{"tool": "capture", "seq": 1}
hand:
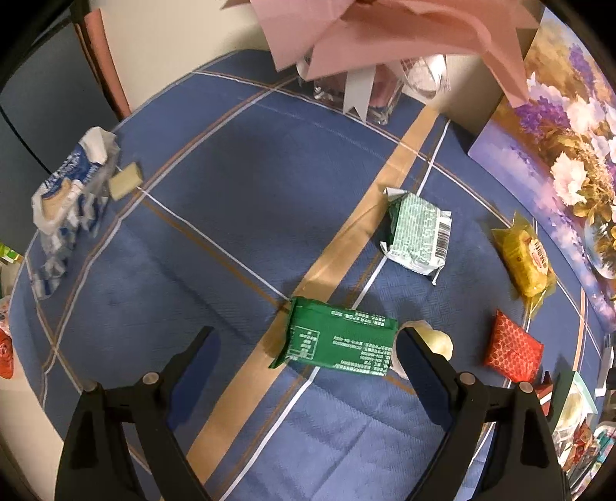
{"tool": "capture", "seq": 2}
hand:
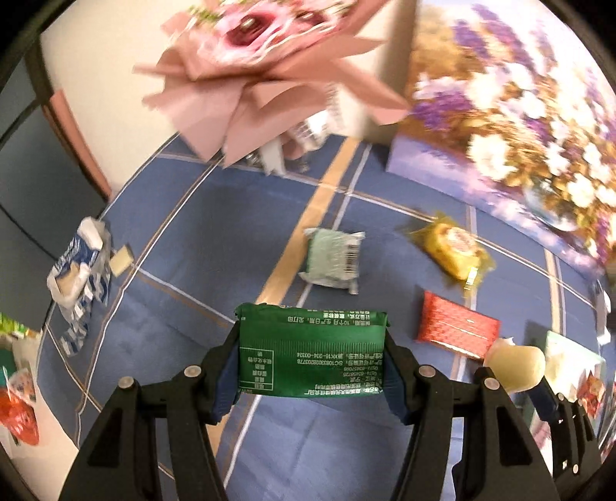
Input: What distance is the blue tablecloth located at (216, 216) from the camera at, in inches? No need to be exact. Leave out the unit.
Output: 12
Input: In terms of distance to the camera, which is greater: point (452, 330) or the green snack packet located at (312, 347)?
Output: point (452, 330)
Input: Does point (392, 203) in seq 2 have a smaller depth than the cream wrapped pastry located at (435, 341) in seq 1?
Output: no
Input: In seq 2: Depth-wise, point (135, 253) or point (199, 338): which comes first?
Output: point (199, 338)
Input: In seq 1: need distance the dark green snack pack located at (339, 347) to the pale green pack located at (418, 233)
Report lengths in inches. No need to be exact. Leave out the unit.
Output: 4
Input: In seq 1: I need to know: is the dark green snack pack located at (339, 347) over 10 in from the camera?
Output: no
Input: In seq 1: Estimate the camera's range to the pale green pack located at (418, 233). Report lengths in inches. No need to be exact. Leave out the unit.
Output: 7
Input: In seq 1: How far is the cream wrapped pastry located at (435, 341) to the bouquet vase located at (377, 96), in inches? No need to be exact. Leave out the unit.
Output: 11
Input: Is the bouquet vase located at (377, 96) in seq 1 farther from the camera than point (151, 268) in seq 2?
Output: no
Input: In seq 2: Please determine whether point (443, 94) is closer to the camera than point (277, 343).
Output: no
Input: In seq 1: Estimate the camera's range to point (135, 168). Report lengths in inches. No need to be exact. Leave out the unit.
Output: 8
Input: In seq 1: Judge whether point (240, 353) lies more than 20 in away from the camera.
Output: no
